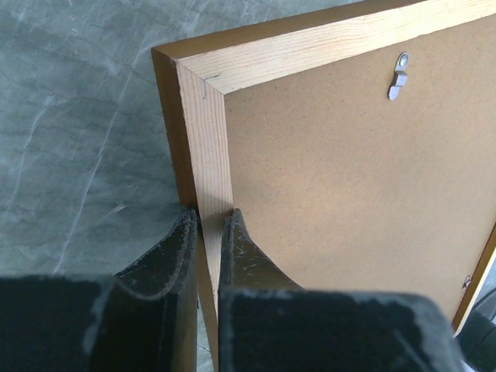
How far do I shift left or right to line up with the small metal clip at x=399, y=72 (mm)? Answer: Just about 87 millimeters right.
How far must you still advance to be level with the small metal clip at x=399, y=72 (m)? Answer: Approx. 0.069 meters.
